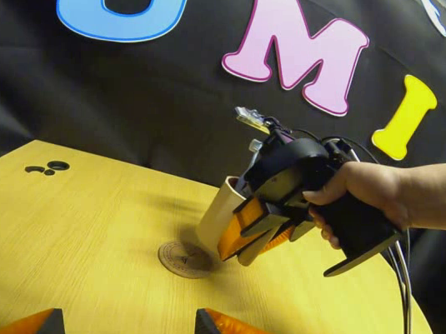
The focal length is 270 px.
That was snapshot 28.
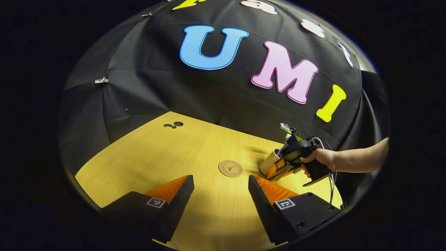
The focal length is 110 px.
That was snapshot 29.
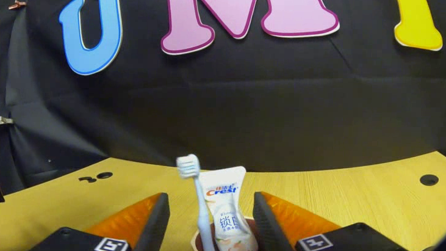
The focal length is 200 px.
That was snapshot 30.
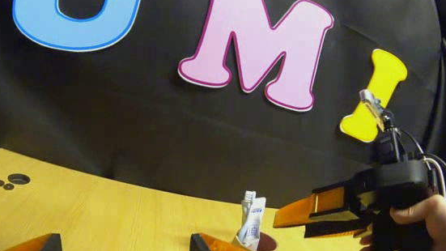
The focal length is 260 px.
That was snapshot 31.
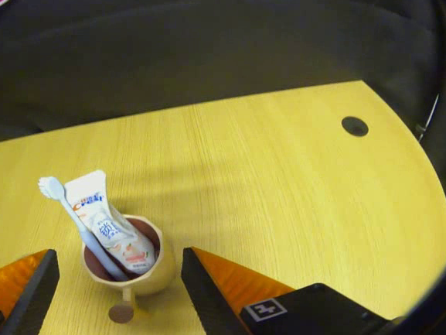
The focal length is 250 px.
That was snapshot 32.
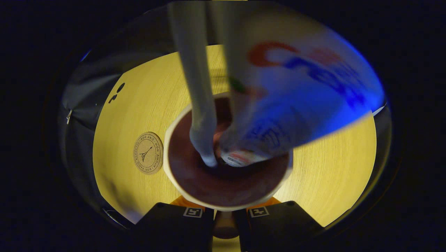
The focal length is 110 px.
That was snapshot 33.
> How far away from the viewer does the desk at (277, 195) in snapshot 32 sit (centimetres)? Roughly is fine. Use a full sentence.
From where the picture was taken, the desk at (277, 195) in snapshot 32 is about 34 centimeters away.
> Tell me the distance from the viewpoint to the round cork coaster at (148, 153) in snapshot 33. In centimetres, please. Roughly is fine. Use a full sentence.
In camera coordinates, the round cork coaster at (148, 153) in snapshot 33 has a depth of 18 centimeters.
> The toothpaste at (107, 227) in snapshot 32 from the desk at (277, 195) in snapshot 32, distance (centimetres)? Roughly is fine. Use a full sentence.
The 3D distance between the toothpaste at (107, 227) in snapshot 32 and the desk at (277, 195) in snapshot 32 comes to 23 centimeters.
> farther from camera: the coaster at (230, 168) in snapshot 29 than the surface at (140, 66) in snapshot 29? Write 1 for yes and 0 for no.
0
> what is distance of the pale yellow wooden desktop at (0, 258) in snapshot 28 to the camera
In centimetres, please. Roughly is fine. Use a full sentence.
The estimated depth of the pale yellow wooden desktop at (0, 258) in snapshot 28 from the camera is 22 centimeters.
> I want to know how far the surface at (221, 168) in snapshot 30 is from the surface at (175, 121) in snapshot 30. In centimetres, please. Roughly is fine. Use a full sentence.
The distance of the surface at (221, 168) in snapshot 30 from the surface at (175, 121) in snapshot 30 is about 18 centimeters.
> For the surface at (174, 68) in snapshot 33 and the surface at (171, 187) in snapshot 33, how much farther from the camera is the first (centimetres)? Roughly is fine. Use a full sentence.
The distance from the camera to the surface at (174, 68) in snapshot 33 minus the distance to the surface at (171, 187) in snapshot 33 comes out to 8 centimeters.
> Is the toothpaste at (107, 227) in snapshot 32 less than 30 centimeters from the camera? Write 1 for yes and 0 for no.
1
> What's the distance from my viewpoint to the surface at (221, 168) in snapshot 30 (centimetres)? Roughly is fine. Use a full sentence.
From the lens, the surface at (221, 168) in snapshot 30 is about 50 centimeters away.
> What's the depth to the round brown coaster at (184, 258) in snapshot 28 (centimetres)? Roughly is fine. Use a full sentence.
The round brown coaster at (184, 258) in snapshot 28 lies at roughly 38 centimeters from the camera.
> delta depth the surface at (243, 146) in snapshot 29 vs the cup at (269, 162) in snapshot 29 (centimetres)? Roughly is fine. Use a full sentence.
The surface at (243, 146) in snapshot 29 is farther from the camera than the cup at (269, 162) in snapshot 29 by 17 centimeters.
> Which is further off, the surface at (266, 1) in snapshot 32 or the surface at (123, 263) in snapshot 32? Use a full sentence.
Of the pair the surface at (266, 1) in snapshot 32 and the surface at (123, 263) in snapshot 32, the one farther out is the surface at (266, 1) in snapshot 32.
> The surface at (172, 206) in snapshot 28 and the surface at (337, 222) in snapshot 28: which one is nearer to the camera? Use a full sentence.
Comparing the surface at (172, 206) in snapshot 28 and the surface at (337, 222) in snapshot 28, the smaller distance from the camera belongs to the surface at (337, 222) in snapshot 28.
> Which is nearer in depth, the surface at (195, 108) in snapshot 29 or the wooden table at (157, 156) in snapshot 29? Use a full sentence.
From the camera's viewpoint, the closer of the surface at (195, 108) in snapshot 29 and the wooden table at (157, 156) in snapshot 29 is the wooden table at (157, 156) in snapshot 29.
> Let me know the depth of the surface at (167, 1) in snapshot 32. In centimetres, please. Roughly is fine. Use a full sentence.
Looking through the camera, the surface at (167, 1) in snapshot 32 is about 25 centimeters away.
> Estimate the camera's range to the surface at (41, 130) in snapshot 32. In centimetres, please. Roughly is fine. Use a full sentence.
The z-distance from the camera to the surface at (41, 130) in snapshot 32 is 42 centimeters.
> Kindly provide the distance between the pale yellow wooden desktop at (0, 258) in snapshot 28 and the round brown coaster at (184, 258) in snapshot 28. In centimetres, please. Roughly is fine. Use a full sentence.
The Euclidean distance from the pale yellow wooden desktop at (0, 258) in snapshot 28 to the round brown coaster at (184, 258) in snapshot 28 measures 26 centimeters.
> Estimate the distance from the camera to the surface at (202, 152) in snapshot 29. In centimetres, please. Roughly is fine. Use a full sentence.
The surface at (202, 152) in snapshot 29 sits 40 centimeters from the camera.
